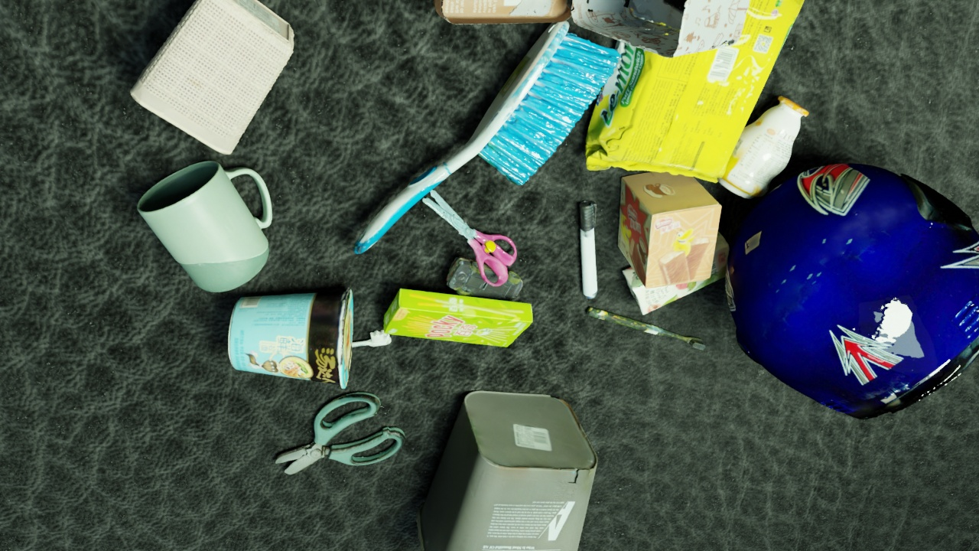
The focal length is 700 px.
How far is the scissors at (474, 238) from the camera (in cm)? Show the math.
Edge pixels: (433, 189), (506, 282)
True size parallel to the image plane ≈ 12.8 cm
Size in the image = √((506 − 433)² + (282 − 189)²) = 118 px
Distance from the camera = focal length × true size / size in the image = 700 × 12.8 / 118 = 75.9 cm
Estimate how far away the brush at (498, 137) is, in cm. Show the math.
Edge pixels: (567, 23), (354, 253)
True size parallel to the image plane ≈ 31.4 cm
Size in the image = √((567 − 354)² + (253 − 23)²) = 313 px
Distance from the camera = focal length × true size / size in the image = 700 × 31.4 / 313 = 70.2 cm
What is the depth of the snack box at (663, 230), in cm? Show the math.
Edge pixels: (664, 172), (664, 286)
True size parallel to the image plane ≈ 12.6 cm
Size in the image = 286 − 172 = 114 px
Distance from the camera = focal length × true size / size in the image = 700 × 12.6 / 114 = 77.4 cm
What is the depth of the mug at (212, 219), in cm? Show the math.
Edge pixels: (179, 169), (258, 273)
True size parallel to the image plane ≈ 12.7 cm
Size in the image = √((258 − 179)² + (273 − 169)²) = 131 px
Distance from the camera = focal length × true size / size in the image = 700 × 12.7 / 131 = 67.9 cm
